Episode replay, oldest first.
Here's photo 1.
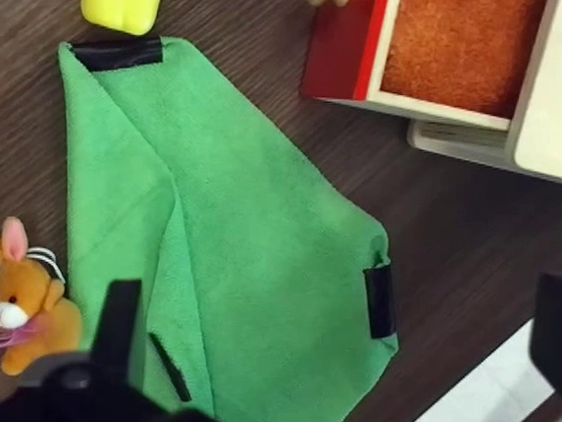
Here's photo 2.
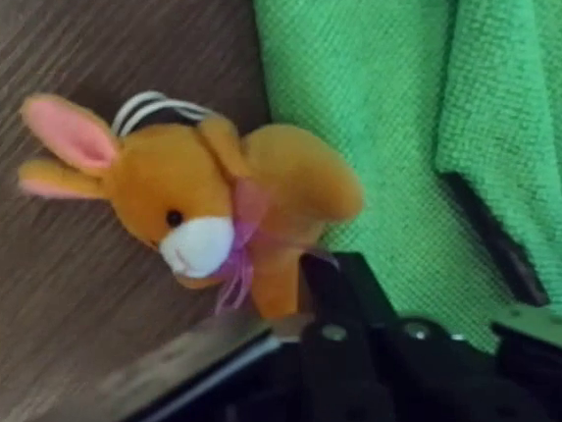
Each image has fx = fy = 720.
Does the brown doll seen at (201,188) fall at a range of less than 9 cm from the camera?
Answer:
nope
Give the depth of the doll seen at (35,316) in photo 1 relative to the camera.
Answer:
Close to 37.9 cm.
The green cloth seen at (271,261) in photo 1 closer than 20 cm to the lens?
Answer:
nope
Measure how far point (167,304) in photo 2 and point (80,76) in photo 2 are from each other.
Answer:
They're about 7.0 cm apart.
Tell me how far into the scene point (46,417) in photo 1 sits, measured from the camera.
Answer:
Maybe 10.2 cm.
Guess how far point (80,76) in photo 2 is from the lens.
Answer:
Roughly 18.5 cm from the viewpoint.
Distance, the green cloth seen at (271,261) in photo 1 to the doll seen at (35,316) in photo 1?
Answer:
Somewhere around 14.1 cm.
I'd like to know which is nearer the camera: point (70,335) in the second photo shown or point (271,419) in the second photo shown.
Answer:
Closer: point (271,419) in the second photo shown
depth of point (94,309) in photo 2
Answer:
Somewhere near 20.7 cm.
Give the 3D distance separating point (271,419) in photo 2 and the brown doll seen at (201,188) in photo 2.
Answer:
My estimate is 6.7 cm.
